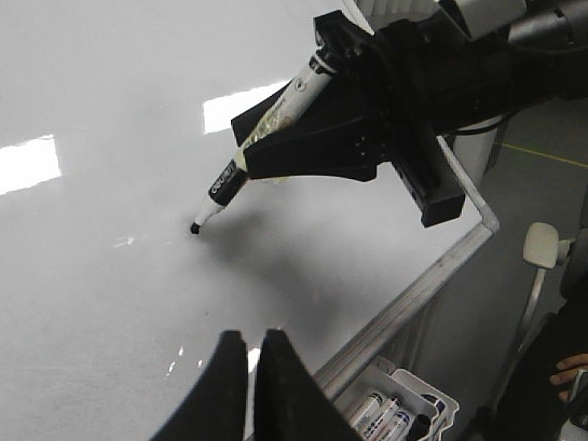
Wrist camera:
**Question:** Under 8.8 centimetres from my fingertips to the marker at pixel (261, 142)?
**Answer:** No.

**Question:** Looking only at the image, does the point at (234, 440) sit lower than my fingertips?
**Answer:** Yes.

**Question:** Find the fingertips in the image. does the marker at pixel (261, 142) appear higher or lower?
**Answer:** Higher.

